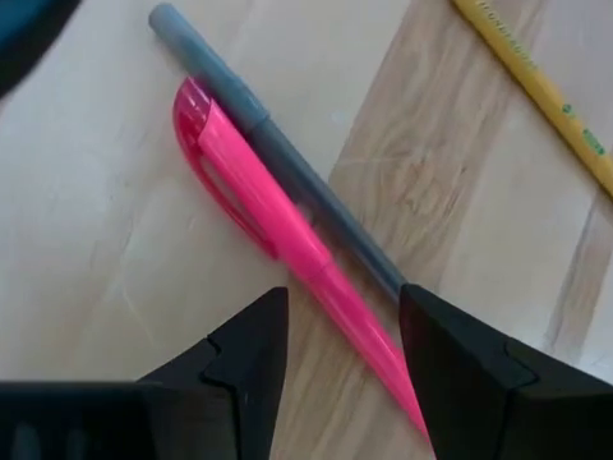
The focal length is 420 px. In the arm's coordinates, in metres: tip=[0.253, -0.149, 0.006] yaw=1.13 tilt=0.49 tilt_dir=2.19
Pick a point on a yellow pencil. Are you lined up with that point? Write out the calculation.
Yellow pencil: pixel (562, 113)
Where the gripper would land: (338, 304)
Gap right in the picture ≈ 0.081 m
Gap up in the picture ≈ 0.063 m
Picture right, in the arm's axes = (cos(yaw), sin(yaw)) = (cos(1.13), sin(1.13)) = (0.427, 0.904)
Picture up, in the arm's axes = (-sin(yaw), cos(yaw)) = (-0.904, 0.427)
Move = gap right × picture right + gap up × picture up = 0.081 × (0.427, 0.904) + 0.063 × (-0.904, 0.427) = (-0.022, 0.100) m
Target = tip + move = (0.253, -0.149) + (-0.022, 0.100) = (0.231, -0.049) m
Distance to move = √((-0.022)² + 0.100²) = 0.102 m
Lined up (within 0.02 m)? 0.102 ≥ 0.02, so no
